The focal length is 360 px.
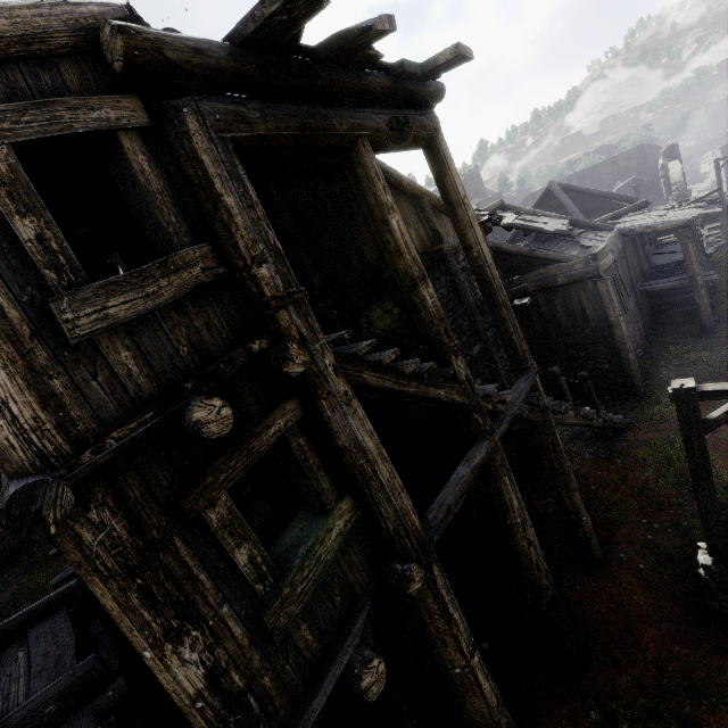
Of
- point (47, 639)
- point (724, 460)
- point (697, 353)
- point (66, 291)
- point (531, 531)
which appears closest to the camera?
point (66, 291)

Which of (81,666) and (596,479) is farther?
(596,479)

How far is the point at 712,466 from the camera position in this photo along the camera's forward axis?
977cm

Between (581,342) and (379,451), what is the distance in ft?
43.0

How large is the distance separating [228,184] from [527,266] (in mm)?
13766

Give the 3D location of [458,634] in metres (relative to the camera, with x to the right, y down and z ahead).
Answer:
(1.16, 3.29, 4.44)

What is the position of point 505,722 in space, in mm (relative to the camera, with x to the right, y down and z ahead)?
(1840, 4664, 4730)

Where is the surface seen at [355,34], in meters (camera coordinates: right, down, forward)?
(-0.08, -3.28, 3.62)

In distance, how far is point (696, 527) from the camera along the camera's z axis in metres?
8.46

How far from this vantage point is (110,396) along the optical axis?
263 centimetres

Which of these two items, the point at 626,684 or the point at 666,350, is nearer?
the point at 626,684

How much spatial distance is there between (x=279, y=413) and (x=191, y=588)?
4.95ft

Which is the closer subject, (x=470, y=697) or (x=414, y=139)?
(x=470, y=697)

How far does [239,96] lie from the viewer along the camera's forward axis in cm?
440

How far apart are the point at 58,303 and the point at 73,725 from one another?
3.74 m

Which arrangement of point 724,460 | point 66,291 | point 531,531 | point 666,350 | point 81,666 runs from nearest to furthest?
point 66,291
point 81,666
point 531,531
point 724,460
point 666,350

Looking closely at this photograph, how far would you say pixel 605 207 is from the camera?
23.1 metres

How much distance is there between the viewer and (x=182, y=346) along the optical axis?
305cm

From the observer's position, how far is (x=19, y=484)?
205 centimetres

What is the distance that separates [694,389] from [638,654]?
512 centimetres

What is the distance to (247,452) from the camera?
10.4ft

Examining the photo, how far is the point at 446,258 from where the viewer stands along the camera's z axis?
9930 millimetres

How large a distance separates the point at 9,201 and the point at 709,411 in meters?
16.5
